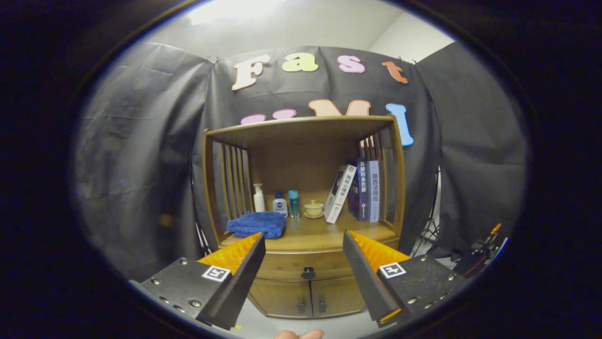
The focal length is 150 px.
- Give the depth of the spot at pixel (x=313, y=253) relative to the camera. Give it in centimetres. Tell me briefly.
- The camera is 36.1 centimeters from the spot at pixel (x=313, y=253).
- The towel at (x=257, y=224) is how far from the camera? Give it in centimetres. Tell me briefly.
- Roughly 44.4 centimeters from the viewpoint.
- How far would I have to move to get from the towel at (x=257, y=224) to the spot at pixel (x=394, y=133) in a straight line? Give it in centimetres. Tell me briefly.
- approx 52.7 centimeters
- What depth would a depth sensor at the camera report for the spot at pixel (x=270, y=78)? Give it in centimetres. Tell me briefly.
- Close to 75.4 centimeters.
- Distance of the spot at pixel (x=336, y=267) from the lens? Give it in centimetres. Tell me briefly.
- The camera is 36.1 centimeters from the spot at pixel (x=336, y=267).
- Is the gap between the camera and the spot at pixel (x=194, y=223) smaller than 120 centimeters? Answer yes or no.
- Yes.
